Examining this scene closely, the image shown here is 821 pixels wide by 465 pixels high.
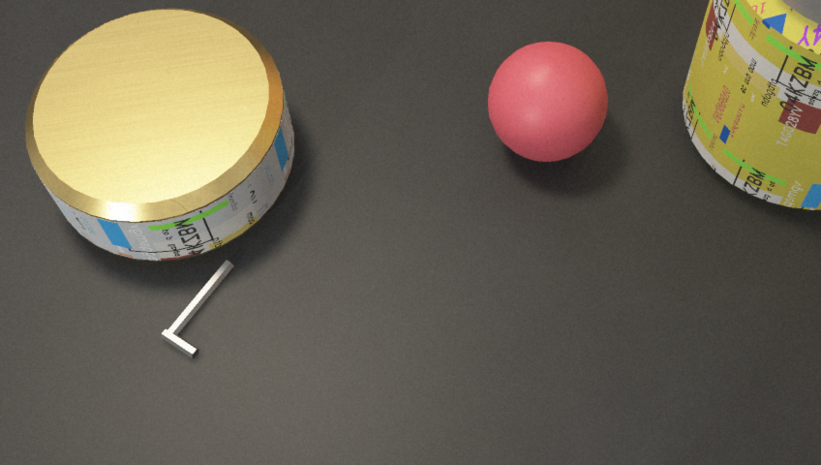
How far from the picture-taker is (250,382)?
0.334m

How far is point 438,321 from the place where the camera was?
0.341 m

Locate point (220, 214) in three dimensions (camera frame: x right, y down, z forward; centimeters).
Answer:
(-6.1, -0.6, 33.9)

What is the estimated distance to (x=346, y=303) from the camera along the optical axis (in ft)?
1.135

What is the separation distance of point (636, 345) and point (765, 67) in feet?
0.305

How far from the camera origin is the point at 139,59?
0.354 meters

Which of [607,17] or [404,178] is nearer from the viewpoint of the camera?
[404,178]

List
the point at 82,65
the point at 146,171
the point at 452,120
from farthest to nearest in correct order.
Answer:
the point at 452,120
the point at 82,65
the point at 146,171

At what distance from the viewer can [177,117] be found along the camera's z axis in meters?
0.342

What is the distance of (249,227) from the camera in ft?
1.166

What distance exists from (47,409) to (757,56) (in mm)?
239

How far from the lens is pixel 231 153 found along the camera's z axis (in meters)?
0.334

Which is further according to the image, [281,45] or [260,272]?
[281,45]

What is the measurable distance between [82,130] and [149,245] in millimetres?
43

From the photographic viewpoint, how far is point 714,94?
335 mm

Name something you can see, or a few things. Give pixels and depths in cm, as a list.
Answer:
- can (162,134): 33.9 cm
- ball (547,101): 33.7 cm

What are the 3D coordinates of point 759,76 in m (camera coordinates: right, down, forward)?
(0.101, -0.045, 0.308)

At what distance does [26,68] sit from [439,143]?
0.159 metres
